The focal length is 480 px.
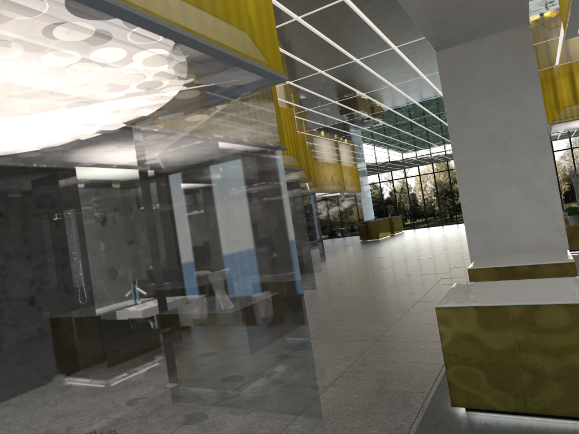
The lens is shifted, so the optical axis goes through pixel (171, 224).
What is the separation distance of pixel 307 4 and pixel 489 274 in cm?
524

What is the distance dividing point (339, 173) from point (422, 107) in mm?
14944

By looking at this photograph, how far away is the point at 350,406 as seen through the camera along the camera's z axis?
5662 mm

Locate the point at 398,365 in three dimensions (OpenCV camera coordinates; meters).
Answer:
(3.21, 2.01, 6.85)

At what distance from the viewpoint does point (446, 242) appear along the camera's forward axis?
26425 mm

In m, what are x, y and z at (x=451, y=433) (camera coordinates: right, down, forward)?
(2.68, 2.02, 4.64)

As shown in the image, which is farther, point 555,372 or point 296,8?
point 296,8

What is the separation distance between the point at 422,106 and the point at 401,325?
41.2 feet

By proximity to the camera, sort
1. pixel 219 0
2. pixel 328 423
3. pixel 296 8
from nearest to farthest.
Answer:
pixel 219 0, pixel 328 423, pixel 296 8

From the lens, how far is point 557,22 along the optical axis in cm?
1101

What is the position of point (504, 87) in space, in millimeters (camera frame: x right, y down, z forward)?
(6551, -2692, 9512)

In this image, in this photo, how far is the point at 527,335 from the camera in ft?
15.0

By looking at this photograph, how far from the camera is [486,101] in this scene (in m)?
9.70

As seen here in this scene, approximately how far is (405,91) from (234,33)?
12989 mm

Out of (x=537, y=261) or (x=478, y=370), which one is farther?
(x=537, y=261)

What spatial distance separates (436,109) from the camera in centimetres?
1922

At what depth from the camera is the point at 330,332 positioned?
9.43 meters

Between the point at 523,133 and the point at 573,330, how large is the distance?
652 centimetres

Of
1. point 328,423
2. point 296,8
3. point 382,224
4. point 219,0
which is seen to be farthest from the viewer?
point 382,224

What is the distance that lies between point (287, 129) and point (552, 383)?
37.6ft

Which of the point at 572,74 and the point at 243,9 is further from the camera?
the point at 572,74

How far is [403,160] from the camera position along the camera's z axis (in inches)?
1515

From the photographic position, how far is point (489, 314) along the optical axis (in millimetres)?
4757
